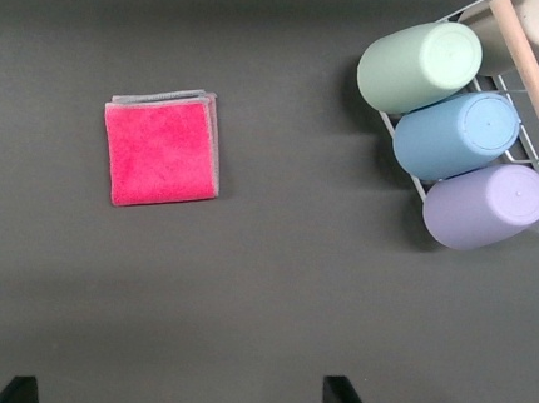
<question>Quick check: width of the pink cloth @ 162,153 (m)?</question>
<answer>0.123 meters</answer>
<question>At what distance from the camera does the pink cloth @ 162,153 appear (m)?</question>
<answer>Approximately 0.540 meters.</answer>
